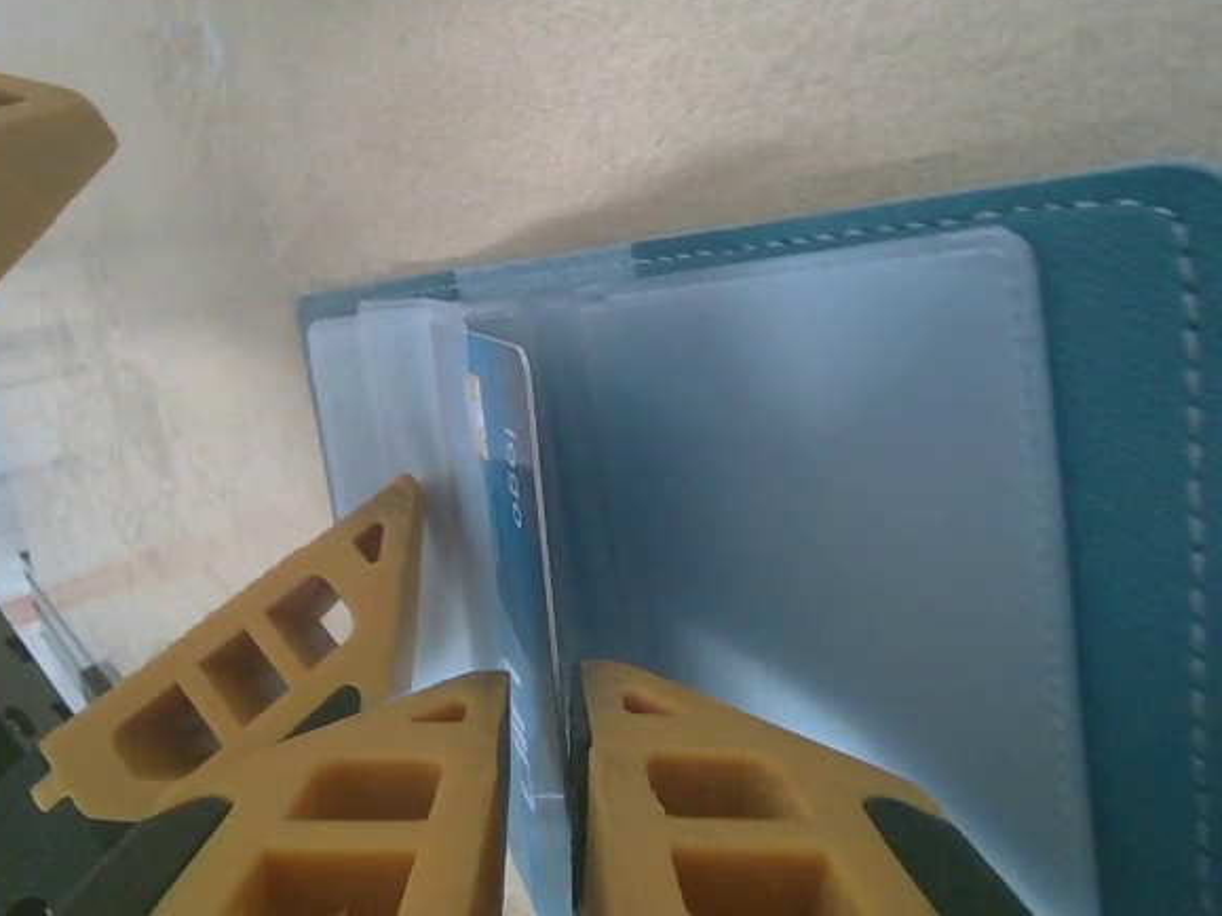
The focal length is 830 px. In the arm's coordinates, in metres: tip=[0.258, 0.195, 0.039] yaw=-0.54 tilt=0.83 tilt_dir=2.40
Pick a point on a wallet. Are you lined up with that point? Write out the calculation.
Wallet: pixel (864, 473)
Spot straight below the gripper: (687, 620)
Error right in the image: about 0.022 m
Error up in the image: about 0.028 m
Image right, in the arm's axes = (cos(yaw), sin(yaw)) = (cos(-0.54), sin(-0.54)) = (0.858, -0.514)
Image up, in the arm's axes = (-sin(yaw), cos(yaw)) = (0.514, 0.858)
Move = error right * image right + error up * image up = 0.022 * (0.858, -0.514) + 0.028 * (0.514, 0.858) = (0.033, 0.013) m
Goal = tip + move = (0.258, 0.195) + (0.033, 0.013) = (0.291, 0.208) m
Length of the move = sqrt(0.033^2 + 0.013^2) = 0.035 m
Lined up (within 0.02 m)? 0.035 >= 0.02, so no
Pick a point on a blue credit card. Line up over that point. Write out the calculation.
Blue credit card: pixel (497, 366)
Spot straight below the gripper: (687, 620)
Error right in the image: about -0.023 m
Error up in the image: about 0.033 m
Image right, in the arm's axes = (cos(yaw), sin(yaw)) = (cos(-0.54), sin(-0.54)) = (0.858, -0.514)
Image up, in the arm's axes = (-sin(yaw), cos(yaw)) = (0.514, 0.858)
Move = error right * image right + error up * image up = -0.023 * (0.858, -0.514) + 0.033 * (0.514, 0.858) = (-0.003, 0.040) m
Goal = tip + move = (0.258, 0.195) + (-0.003, 0.040) = (0.255, 0.235) m
Length of the move = sqrt((-0.003)^2 + 0.040^2) = 0.040 m
Lined up before moving (within 0.02 m)? 0.040 >= 0.02, so no
